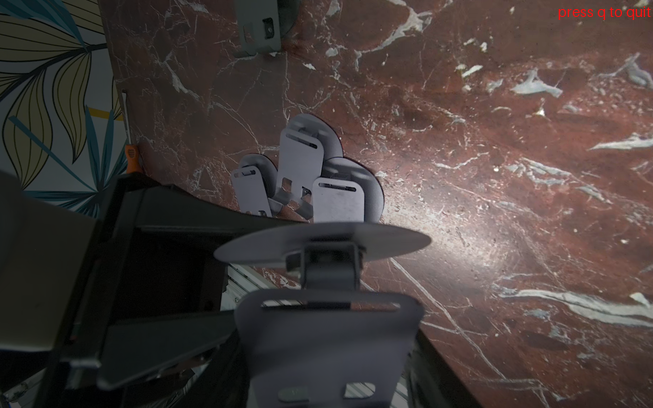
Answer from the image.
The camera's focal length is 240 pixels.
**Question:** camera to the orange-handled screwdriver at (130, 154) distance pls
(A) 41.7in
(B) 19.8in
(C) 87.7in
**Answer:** (B)

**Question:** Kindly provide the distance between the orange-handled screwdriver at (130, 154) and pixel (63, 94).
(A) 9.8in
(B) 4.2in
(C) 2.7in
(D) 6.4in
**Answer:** (D)

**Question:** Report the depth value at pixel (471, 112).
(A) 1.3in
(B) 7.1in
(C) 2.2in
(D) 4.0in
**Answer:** (B)

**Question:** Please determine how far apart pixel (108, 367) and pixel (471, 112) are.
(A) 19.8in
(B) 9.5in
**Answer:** (B)

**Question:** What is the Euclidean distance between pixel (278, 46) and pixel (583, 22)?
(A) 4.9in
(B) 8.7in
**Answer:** (B)

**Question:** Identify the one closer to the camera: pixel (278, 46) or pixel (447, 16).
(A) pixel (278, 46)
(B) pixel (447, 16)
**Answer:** (B)

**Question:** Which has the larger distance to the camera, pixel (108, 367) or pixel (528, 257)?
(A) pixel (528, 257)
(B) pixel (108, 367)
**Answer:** (A)

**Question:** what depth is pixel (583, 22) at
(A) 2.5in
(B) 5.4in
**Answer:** (B)

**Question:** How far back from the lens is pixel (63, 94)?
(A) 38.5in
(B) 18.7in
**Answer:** (B)

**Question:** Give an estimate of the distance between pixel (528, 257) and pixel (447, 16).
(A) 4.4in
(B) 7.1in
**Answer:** (B)

